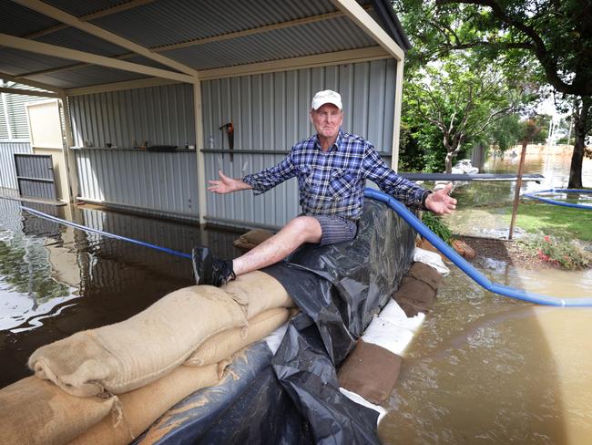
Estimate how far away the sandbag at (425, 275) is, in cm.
386.3
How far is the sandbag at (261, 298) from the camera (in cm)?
190.3
